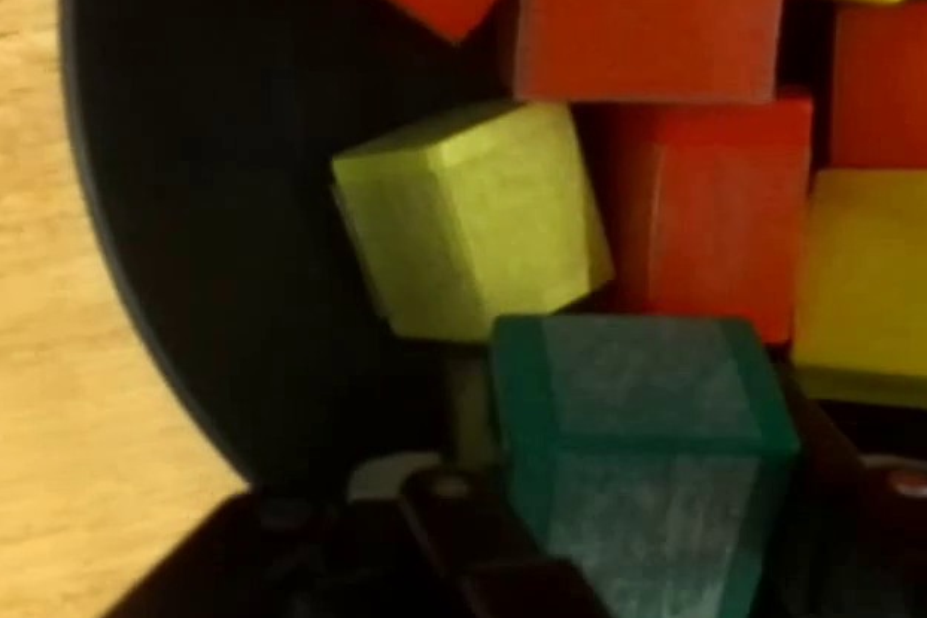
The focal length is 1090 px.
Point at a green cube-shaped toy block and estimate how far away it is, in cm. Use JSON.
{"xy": [464, 192], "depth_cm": 16.7}
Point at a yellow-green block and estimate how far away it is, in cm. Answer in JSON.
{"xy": [900, 225], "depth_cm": 17.6}
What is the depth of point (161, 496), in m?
0.224
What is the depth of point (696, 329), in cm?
15.9
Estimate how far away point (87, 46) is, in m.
0.137
